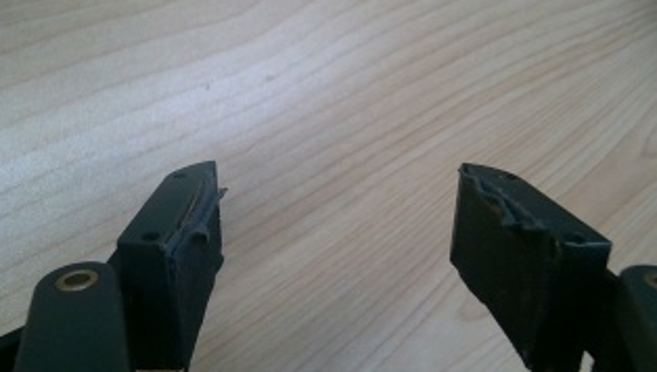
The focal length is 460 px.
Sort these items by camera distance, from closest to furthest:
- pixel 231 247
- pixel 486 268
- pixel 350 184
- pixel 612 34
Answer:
pixel 486 268 → pixel 231 247 → pixel 350 184 → pixel 612 34

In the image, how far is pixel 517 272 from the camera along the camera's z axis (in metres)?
0.08

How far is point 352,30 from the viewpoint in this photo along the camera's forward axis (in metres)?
0.16

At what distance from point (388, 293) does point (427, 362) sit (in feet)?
0.08

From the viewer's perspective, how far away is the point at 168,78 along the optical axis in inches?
4.87

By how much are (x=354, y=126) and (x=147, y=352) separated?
0.10 metres

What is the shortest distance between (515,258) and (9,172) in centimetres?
11.1

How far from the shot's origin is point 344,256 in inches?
5.32

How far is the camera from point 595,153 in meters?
0.20

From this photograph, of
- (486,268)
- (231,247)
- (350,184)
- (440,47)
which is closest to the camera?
(486,268)

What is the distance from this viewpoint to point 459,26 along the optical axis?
179 millimetres

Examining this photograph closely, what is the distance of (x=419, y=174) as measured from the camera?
154mm

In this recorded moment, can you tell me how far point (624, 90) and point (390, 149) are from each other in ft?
0.44

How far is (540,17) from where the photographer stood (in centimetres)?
20.2

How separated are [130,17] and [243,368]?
0.329 feet

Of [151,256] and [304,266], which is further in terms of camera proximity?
[304,266]

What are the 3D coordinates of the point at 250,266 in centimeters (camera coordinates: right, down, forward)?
(-2.1, 2.2, 12.2)

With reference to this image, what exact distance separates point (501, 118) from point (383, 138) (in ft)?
0.18

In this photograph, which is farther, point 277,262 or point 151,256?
point 277,262

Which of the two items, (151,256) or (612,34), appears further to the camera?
(612,34)

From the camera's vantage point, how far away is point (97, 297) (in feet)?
0.20

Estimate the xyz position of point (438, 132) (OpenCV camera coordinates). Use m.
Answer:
(0.038, -0.019, 0.162)

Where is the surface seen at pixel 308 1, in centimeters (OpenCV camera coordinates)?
(-0.7, -6.1, 15.0)
